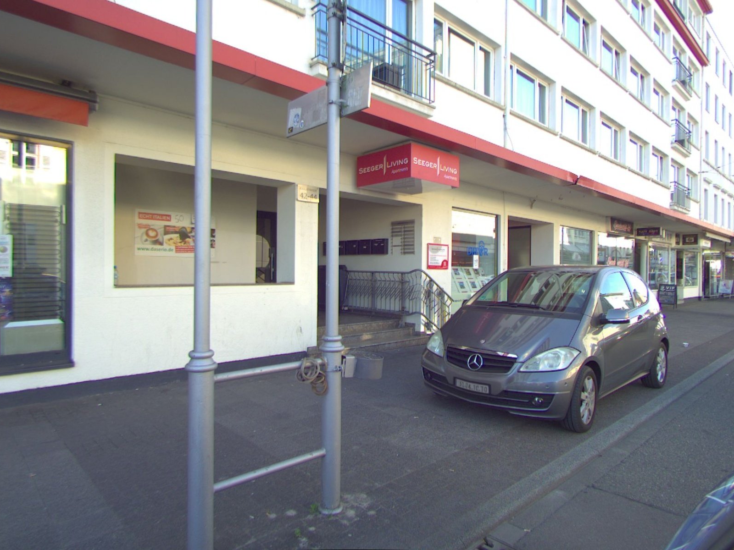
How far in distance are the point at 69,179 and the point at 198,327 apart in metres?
2.23

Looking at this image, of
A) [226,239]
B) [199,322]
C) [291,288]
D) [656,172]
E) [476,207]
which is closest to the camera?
[199,322]

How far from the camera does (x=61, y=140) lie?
486cm

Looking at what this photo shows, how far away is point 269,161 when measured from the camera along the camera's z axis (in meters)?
6.62

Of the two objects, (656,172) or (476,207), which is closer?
(476,207)

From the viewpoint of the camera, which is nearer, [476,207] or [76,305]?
[76,305]

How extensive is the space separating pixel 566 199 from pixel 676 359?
611 centimetres

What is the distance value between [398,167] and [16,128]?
15.5 feet

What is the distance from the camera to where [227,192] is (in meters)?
8.31

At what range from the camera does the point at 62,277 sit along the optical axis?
500 cm

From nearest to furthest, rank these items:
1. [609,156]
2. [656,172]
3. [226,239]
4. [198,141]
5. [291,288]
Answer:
[198,141] → [291,288] → [226,239] → [609,156] → [656,172]

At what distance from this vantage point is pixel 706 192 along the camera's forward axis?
2587 cm

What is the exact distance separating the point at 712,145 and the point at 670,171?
919cm

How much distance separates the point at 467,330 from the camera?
489 centimetres

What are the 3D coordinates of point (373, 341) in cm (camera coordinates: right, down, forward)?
(12, 113, 810)

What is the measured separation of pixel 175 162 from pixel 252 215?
294cm

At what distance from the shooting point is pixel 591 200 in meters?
13.3

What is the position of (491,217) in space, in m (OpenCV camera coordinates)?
(3.07, -1.38, 11.38)

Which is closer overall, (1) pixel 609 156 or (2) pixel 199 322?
(2) pixel 199 322

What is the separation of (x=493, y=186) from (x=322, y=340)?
576 centimetres

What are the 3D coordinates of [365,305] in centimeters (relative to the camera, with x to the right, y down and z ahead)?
(-3, 64, 995)

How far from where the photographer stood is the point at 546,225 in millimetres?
13445

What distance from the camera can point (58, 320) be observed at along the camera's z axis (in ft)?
16.3
